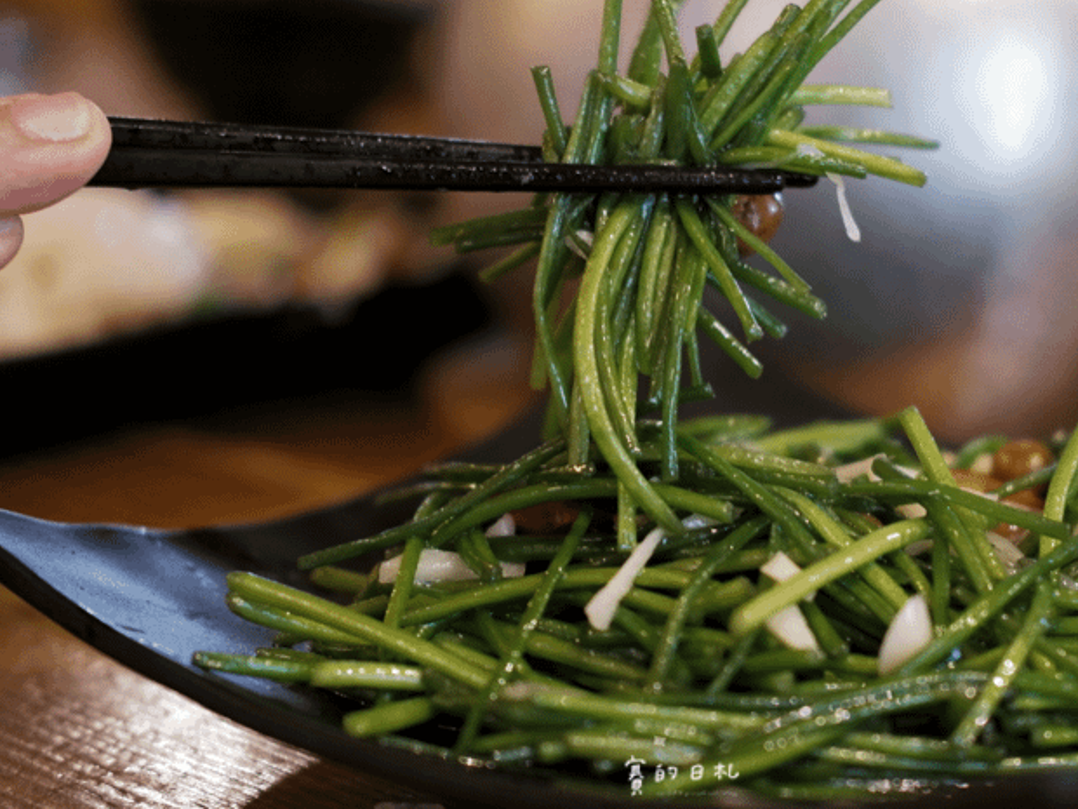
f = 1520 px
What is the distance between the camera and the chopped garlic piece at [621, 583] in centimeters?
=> 23.2 cm.
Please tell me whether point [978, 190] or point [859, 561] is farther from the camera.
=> Point [978, 190].
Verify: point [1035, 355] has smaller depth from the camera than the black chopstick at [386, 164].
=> Nope.
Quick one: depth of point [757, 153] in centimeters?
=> 25.0 cm.
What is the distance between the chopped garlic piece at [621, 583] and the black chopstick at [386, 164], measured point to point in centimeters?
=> 7.4 cm.
